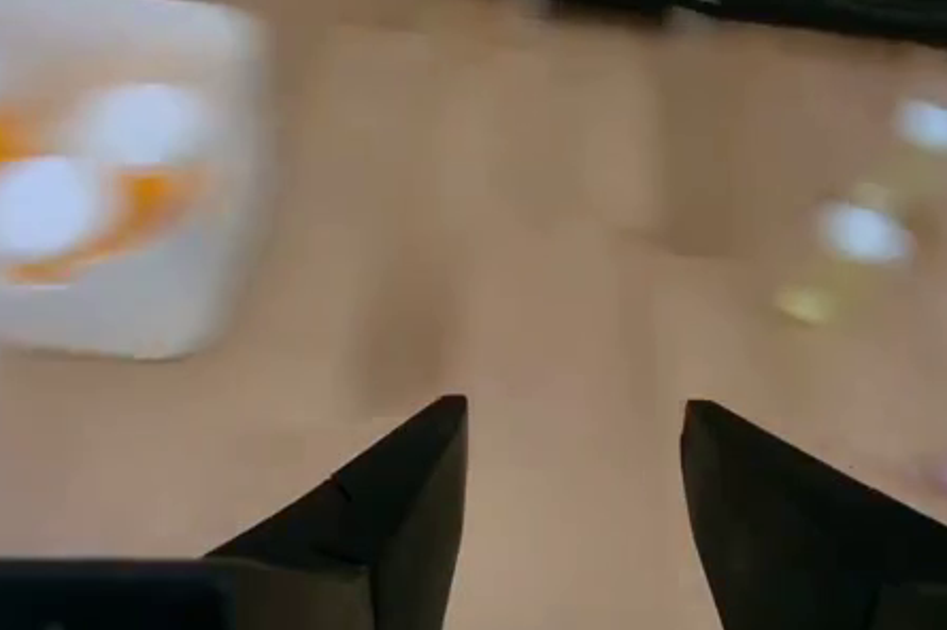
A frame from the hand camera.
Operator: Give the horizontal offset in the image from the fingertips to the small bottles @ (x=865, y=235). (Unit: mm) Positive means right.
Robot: +136
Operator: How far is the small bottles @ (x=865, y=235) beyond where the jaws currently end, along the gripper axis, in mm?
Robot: 185
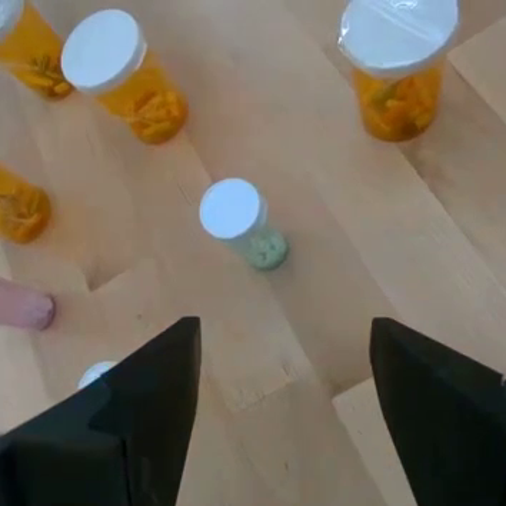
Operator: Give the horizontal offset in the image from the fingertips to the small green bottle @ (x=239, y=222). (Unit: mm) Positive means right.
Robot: -12
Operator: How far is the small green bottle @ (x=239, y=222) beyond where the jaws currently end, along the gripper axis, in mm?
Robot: 83
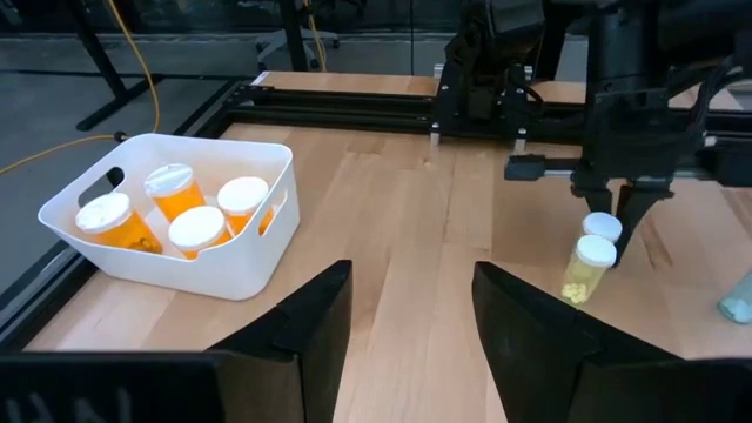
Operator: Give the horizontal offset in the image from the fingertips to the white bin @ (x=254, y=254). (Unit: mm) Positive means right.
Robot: -115
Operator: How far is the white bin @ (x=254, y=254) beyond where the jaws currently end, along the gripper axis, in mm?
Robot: 190
